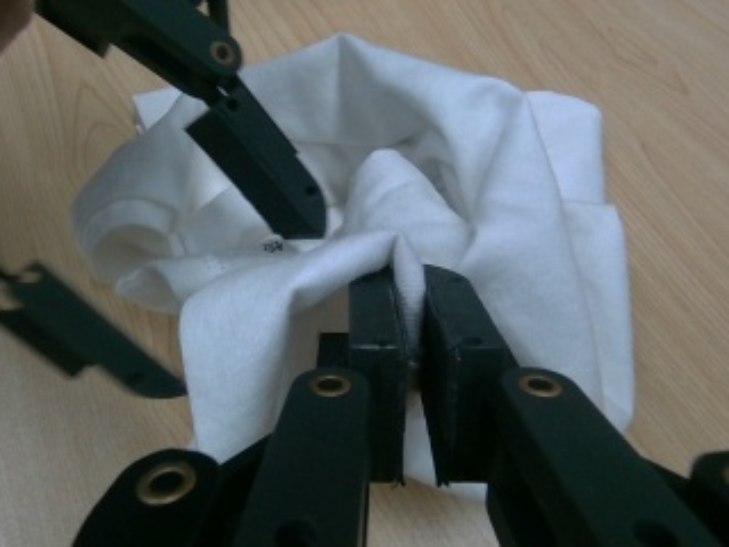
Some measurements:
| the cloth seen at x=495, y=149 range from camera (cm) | 10.8 |
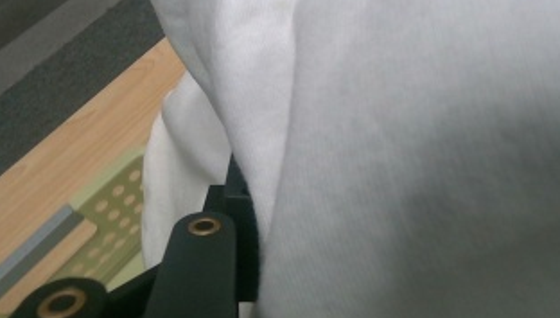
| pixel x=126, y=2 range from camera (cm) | 138.4 |
